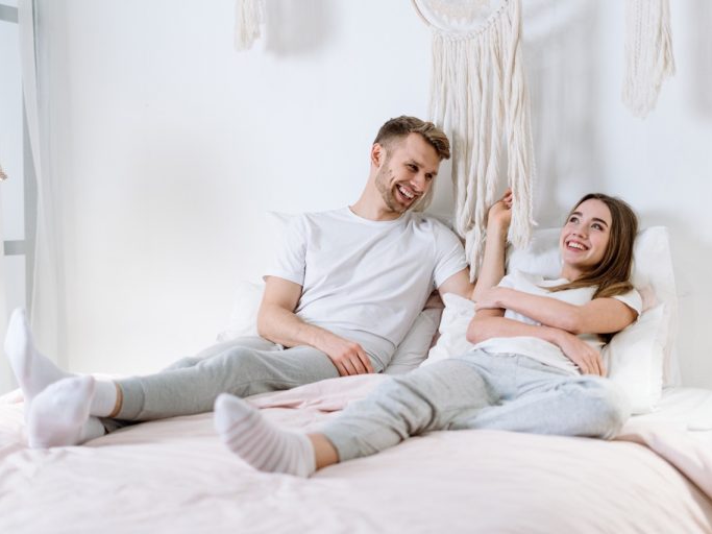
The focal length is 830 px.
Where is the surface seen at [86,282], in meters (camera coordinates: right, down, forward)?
(-1.00, 0.06, 3.06)

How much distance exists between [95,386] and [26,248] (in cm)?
171

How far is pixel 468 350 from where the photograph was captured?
5.83ft

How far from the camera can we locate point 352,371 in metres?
1.92

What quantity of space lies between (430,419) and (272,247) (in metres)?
1.33

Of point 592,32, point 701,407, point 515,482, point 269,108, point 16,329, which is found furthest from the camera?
point 269,108

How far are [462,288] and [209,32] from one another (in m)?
1.31

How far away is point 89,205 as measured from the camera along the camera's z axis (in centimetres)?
303

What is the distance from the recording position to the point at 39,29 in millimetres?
2997

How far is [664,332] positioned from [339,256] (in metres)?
0.84

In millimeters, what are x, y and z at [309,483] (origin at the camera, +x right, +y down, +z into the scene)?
(-64, 293, 1125)

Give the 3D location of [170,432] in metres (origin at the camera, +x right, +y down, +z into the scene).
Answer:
(-0.32, 0.29, 1.44)

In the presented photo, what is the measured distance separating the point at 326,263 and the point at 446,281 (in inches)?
12.5

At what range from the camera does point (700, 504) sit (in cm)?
136

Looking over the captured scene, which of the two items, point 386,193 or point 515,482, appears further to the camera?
point 386,193

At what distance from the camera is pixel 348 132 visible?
8.20ft

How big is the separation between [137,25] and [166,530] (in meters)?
2.33

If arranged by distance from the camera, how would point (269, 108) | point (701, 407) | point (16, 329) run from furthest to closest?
point (269, 108) → point (701, 407) → point (16, 329)

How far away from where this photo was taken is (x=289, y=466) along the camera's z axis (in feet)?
3.81

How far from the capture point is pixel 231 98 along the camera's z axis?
8.91 ft

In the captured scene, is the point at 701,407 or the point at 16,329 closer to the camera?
the point at 16,329

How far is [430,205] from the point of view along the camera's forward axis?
2.33 metres

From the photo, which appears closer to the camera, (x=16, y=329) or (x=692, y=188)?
(x=16, y=329)
